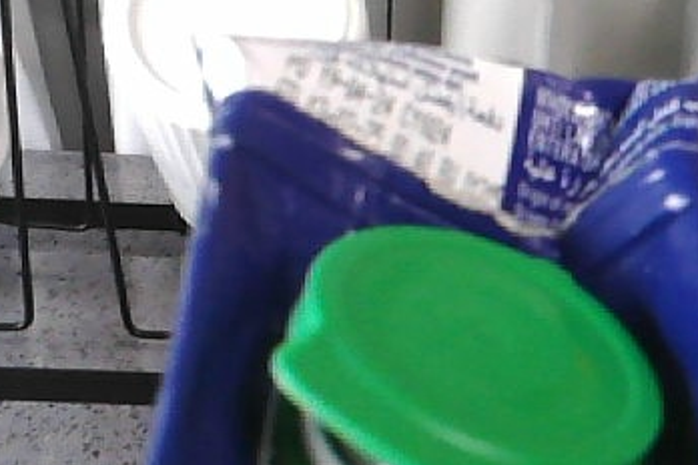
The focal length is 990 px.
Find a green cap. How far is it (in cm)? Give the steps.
Position in the image: (448, 351)
Opposite edges: (301, 294), (647, 449)
Size in pixels = √((647 - 301)² + (449 - 294)²) = 379 px
Real size ≈ 2.9 cm
Depth = focal length × real size / size in pixels = 990 × 2.9 / 379 = 7.6 cm
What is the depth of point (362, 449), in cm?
7.2
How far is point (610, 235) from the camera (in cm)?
10.0
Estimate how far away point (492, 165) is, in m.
0.11
